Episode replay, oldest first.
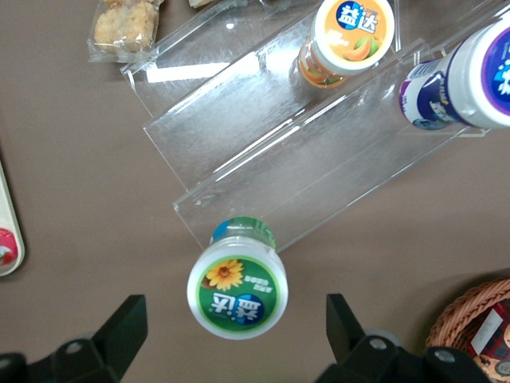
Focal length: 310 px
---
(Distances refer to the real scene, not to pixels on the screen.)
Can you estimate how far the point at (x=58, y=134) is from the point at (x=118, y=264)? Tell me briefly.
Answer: Estimated: 183 mm.
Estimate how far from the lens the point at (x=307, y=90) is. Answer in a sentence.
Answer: The point at (x=307, y=90) sits about 297 mm away.
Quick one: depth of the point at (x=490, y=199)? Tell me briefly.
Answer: Roughly 395 mm.
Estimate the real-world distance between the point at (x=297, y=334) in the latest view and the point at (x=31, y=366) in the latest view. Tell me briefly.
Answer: Looks like 373 mm.
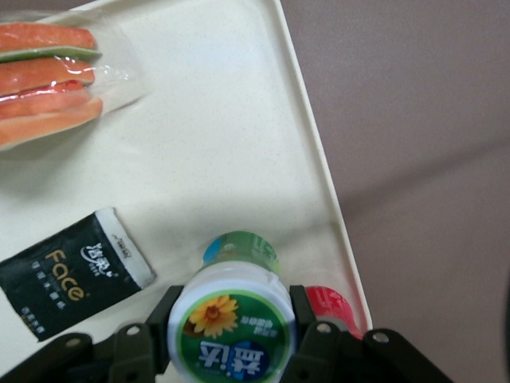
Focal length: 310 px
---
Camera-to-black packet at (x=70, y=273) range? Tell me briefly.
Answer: 176 mm or so.
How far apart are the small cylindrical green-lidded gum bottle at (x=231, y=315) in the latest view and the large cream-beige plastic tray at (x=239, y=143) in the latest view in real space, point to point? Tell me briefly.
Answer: Straight line: 108 mm.
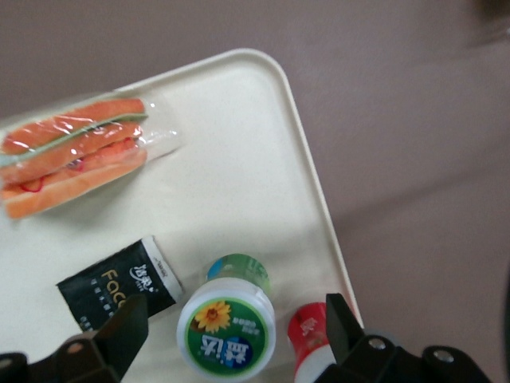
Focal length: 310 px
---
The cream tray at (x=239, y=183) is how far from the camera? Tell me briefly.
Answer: Looks like 245 mm.
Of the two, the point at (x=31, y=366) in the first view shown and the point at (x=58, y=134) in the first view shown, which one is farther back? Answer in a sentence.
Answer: The point at (x=58, y=134) in the first view shown is further.
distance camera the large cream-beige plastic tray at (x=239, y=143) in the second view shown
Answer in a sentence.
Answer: The depth is 195 mm.
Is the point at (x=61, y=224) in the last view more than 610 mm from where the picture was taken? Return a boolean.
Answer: False
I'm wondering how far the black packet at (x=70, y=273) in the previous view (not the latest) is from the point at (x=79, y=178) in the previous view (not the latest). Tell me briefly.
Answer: Looks like 61 mm.
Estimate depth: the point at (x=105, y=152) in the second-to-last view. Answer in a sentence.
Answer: It's about 195 mm away.
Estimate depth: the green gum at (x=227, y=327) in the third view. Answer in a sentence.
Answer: It's roughly 165 mm from the lens.
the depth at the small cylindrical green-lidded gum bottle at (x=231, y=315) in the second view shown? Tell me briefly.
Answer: 121 mm, roughly.
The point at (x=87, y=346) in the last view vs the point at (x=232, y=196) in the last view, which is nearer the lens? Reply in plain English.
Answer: The point at (x=87, y=346) in the last view, by the look of it.
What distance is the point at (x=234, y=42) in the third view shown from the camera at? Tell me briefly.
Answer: Approximately 240 mm.
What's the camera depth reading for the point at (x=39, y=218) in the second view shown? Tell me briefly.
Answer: About 201 mm from the camera.
